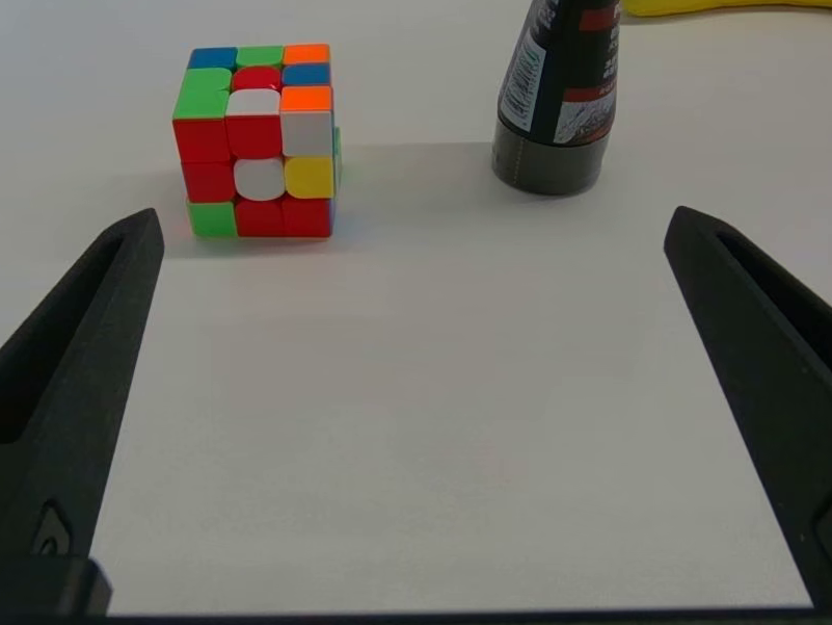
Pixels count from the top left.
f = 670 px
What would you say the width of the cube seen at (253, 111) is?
about 58mm

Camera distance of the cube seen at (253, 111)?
about 231mm

